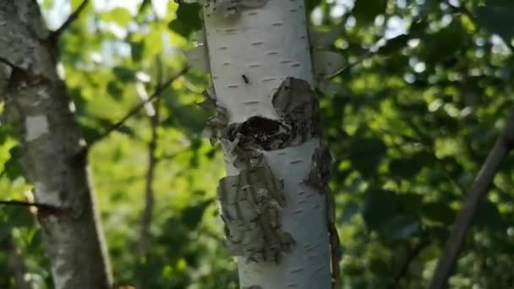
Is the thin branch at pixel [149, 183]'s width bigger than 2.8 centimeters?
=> Nope
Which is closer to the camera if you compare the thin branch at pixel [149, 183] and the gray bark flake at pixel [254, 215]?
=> gray bark flake
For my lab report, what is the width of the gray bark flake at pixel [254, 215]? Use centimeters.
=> 6.3
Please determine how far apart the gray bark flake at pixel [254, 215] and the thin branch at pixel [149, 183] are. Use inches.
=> 41.1
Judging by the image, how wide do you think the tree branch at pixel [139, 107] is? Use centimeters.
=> 0.8
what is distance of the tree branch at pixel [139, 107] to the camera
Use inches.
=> 59.4
